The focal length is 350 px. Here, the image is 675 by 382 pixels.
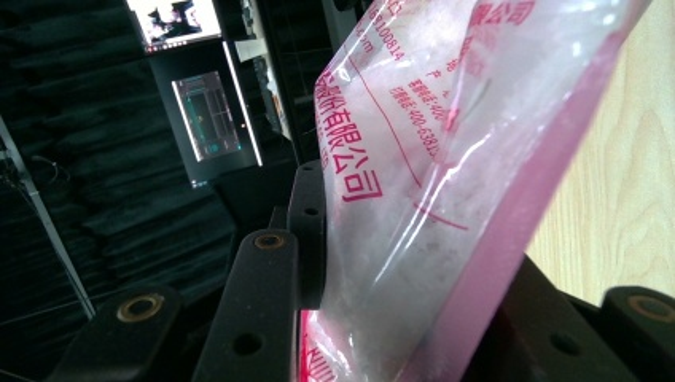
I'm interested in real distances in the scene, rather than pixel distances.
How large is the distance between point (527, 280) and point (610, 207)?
238 millimetres

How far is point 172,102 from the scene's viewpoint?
1655 mm

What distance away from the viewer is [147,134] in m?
2.007

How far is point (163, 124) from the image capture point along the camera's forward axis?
2.010m

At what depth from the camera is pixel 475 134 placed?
0.212 ft

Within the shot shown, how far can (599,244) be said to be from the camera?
26.3 centimetres

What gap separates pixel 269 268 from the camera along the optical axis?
6.9 cm

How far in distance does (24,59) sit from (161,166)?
848 mm

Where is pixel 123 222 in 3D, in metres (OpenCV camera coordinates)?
(-1.306, 0.188, 2.097)

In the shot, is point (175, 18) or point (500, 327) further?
point (175, 18)

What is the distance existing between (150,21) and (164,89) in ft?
0.978

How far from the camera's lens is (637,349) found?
56mm

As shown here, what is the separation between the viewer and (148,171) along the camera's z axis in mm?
2057

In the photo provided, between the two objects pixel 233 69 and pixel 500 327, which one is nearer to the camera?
pixel 500 327

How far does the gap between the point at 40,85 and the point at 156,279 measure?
50.25 inches

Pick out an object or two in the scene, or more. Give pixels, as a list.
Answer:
- bag (430, 183)

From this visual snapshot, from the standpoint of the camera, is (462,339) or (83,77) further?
(83,77)

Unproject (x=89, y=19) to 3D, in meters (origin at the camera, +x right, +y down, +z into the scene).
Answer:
(-1.315, -0.911, 1.822)
